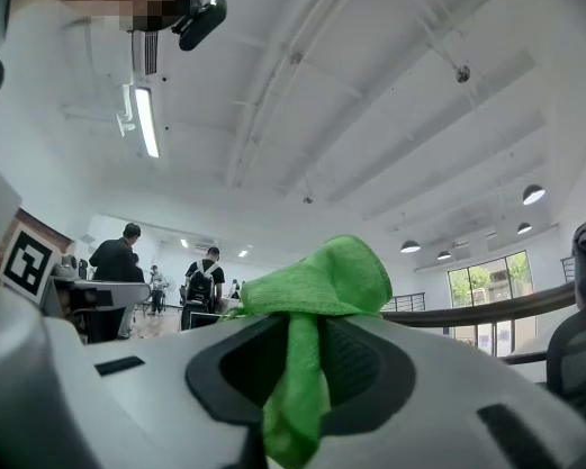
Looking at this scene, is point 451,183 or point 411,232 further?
point 411,232

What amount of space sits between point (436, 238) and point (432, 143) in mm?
4121

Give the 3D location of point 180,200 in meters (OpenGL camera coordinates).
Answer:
(-2.431, 0.698, -3.235)

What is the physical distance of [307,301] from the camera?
0.098 m

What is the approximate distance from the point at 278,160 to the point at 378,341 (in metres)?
3.416

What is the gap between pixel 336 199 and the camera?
4.203 meters

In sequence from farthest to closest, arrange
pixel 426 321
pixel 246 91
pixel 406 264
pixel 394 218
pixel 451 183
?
pixel 406 264 > pixel 394 218 > pixel 451 183 > pixel 246 91 > pixel 426 321

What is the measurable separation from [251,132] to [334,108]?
131.1 cm

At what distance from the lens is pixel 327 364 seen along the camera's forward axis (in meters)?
0.086

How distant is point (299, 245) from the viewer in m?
4.246

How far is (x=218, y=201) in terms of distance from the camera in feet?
11.731

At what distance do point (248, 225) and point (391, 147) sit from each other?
11.168 ft

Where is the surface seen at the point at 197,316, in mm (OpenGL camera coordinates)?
(-454, -392, -708)

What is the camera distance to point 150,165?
298.5cm

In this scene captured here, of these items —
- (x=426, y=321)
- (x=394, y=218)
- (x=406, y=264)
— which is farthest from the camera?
(x=406, y=264)

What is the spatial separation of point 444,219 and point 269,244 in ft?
16.938

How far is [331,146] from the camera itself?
271.5 cm

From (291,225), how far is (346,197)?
62.91 inches

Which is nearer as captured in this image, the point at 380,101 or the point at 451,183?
the point at 380,101

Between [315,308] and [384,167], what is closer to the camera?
[315,308]

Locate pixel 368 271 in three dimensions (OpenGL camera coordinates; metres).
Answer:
(0.053, -0.027, -0.111)

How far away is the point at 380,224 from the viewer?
4.931 metres

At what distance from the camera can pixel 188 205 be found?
3.285 metres
